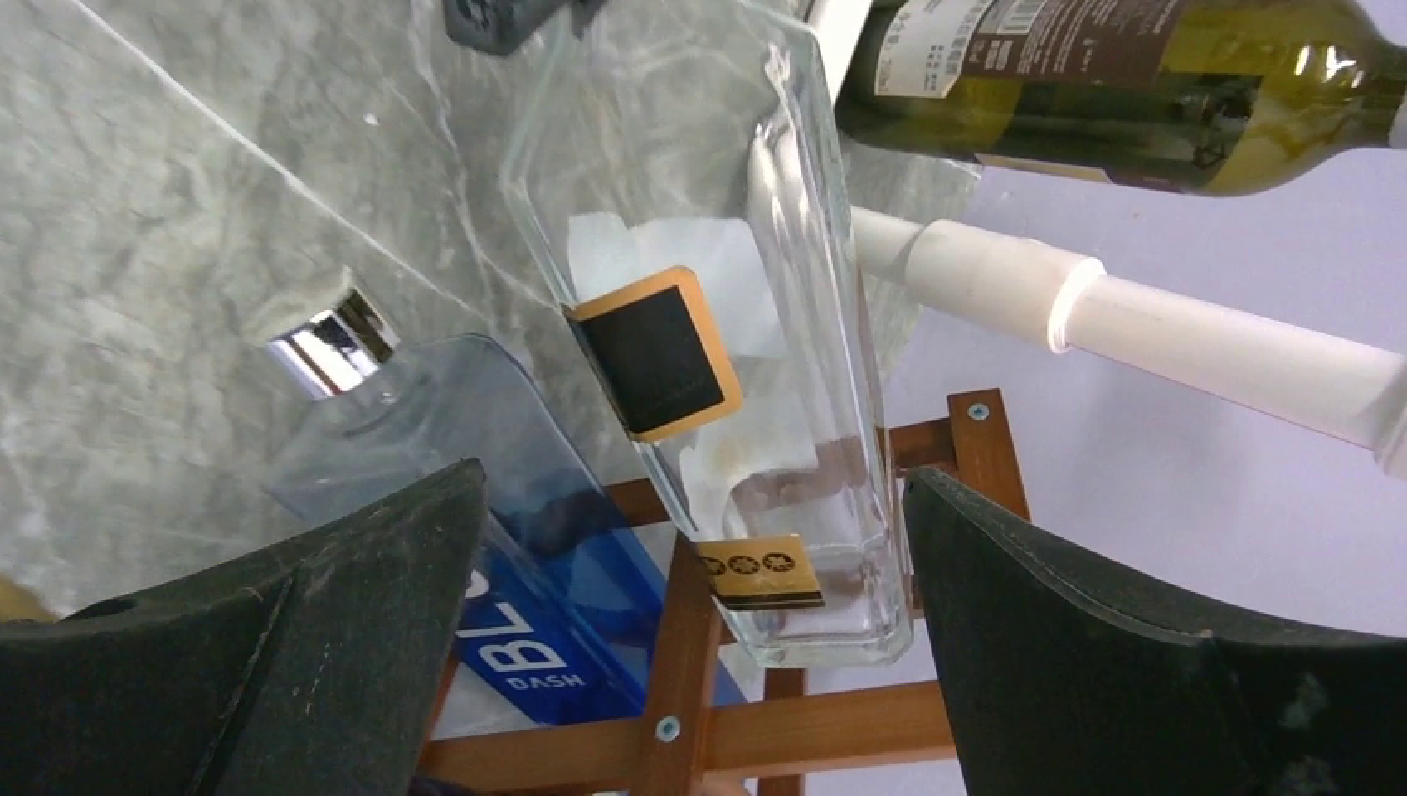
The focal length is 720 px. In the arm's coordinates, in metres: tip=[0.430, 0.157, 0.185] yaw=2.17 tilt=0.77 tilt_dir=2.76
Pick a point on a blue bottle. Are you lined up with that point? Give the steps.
Blue bottle: at (427, 407)
Spot straight below the gripper: (409, 280)
Offset right in the picture ~ -0.025 m (measured in the arm's xy plane; from this camera angle, the point appears right of the landing spot)
Offset up in the picture ~ -0.010 m
Picture right, in the arm's axes = (cos(yaw), sin(yaw)) = (cos(2.17), sin(2.17)) = (-0.564, 0.826)
Picture up, in the arm's axes = (-sin(yaw), cos(yaw)) = (-0.826, -0.564)
Move = offset right * picture right + offset up * picture up = -0.025 * (-0.564, 0.826) + (-0.010) * (-0.826, -0.564) = (0.022, -0.015) m
Goal = tip + move = (0.430, 0.157) + (0.022, -0.015) = (0.452, 0.142) m
Distance to move = sqrt(0.022**2 + (-0.015)**2) = 0.027 m
Lined up (within 0.02 m)? 0.027 >= 0.02, so no
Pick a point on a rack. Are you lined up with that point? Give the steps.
Rack: at (686, 750)
Spot straight below the gripper: (409, 280)
Offset right in the picture ~ 0.007 m
Offset up in the picture ~ -0.104 m
Picture right, in the arm's axes = (cos(yaw), sin(yaw)) = (cos(2.17), sin(2.17)) = (-0.564, 0.826)
Picture up, in the arm's axes = (-sin(yaw), cos(yaw)) = (-0.826, -0.564)
Move = offset right * picture right + offset up * picture up = 0.007 * (-0.564, 0.826) + (-0.104) * (-0.826, -0.564) = (0.082, 0.064) m
Goal = tip + move = (0.430, 0.157) + (0.082, 0.064) = (0.512, 0.221) m
Distance to move = sqrt(0.082**2 + 0.064**2) = 0.104 m
Lined up (within 0.02 m)? 0.104 >= 0.02, so no
